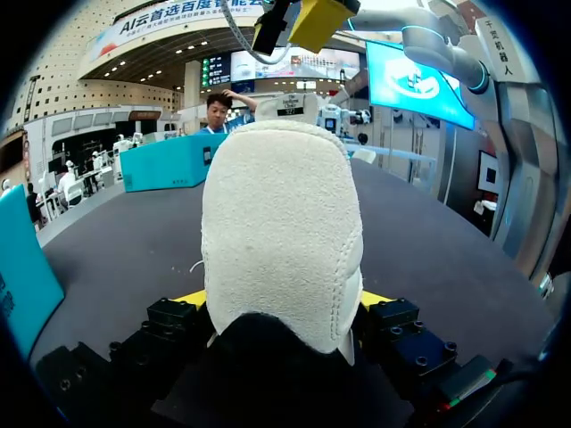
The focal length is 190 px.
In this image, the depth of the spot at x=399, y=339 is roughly 5.1 cm.
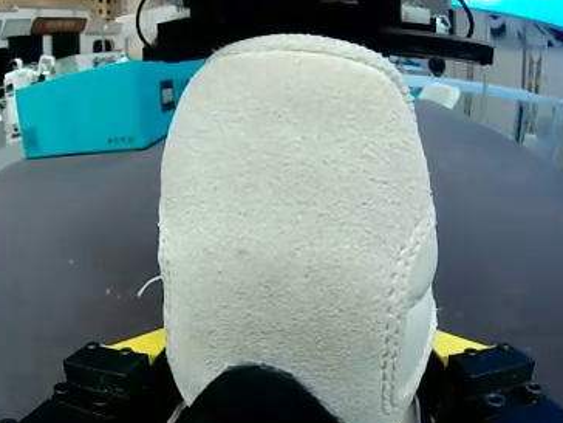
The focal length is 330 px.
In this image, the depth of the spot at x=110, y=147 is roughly 47.1 cm.
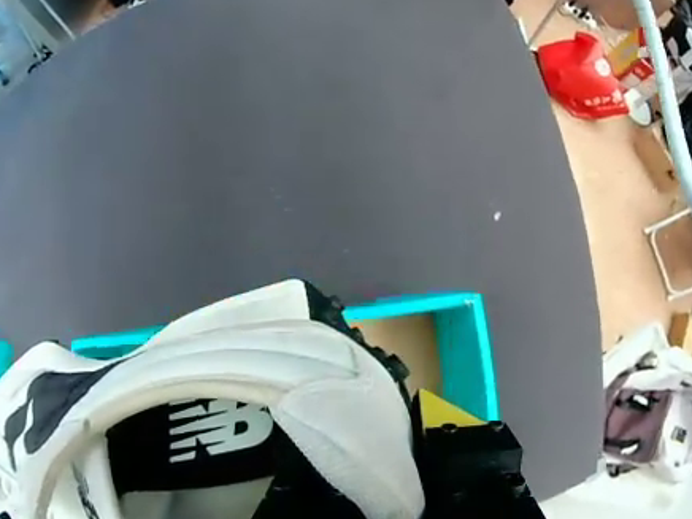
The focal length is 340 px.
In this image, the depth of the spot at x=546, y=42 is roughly 124.5 cm.
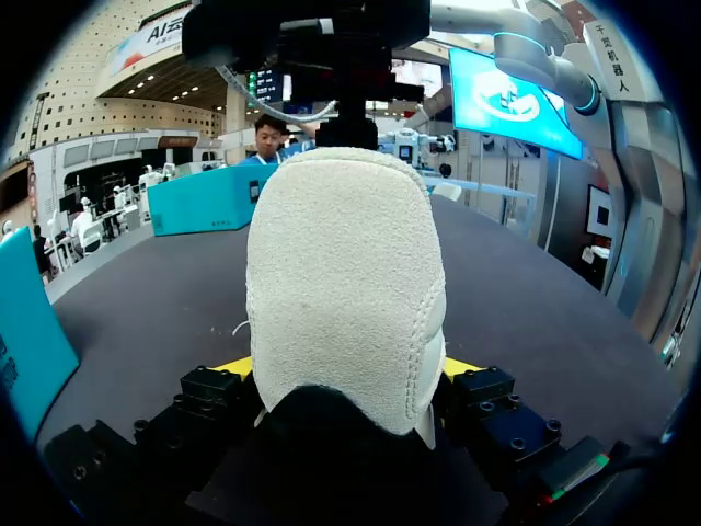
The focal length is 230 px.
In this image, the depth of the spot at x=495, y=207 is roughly 300.7 cm.
